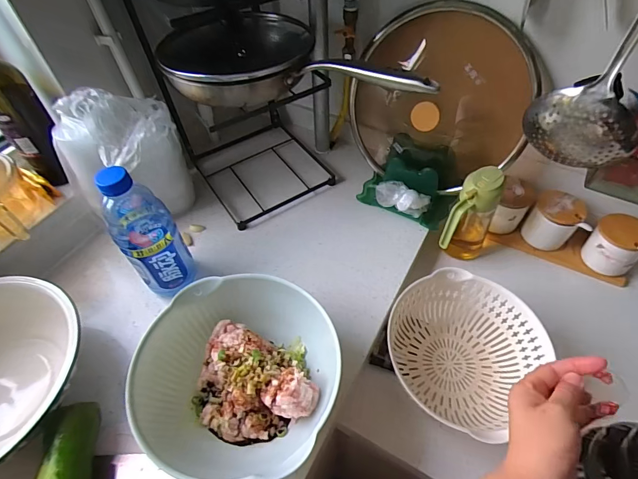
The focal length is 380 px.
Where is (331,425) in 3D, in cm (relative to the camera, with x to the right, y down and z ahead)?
(1.7, 25.7, 52.3)

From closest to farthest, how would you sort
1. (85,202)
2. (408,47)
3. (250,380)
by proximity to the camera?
(250,380) < (85,202) < (408,47)

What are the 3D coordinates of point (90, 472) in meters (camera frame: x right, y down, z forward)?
(-0.273, 0.278, 0.450)

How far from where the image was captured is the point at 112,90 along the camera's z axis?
669 mm

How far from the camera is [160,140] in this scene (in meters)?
0.589

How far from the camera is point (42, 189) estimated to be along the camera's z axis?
0.683 metres

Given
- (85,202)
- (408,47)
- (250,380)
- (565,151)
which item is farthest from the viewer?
(408,47)

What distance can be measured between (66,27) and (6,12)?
0.071 m

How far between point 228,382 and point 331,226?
1.128ft

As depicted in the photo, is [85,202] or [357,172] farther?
[357,172]

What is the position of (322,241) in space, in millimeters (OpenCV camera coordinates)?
(6, 4, 702)

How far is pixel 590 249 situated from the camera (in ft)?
2.252

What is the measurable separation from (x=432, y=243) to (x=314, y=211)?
241 millimetres

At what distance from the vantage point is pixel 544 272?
0.723 meters

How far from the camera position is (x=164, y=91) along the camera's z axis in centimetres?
73.2

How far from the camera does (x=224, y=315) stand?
1.841 feet

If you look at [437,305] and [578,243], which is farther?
[578,243]

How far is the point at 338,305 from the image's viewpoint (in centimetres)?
61.5

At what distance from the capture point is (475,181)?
61.4 centimetres

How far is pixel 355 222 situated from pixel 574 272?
1.382 ft

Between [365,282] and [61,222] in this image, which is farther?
[61,222]

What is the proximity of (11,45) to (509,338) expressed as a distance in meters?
0.904

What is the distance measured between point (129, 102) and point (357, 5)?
1.363 feet
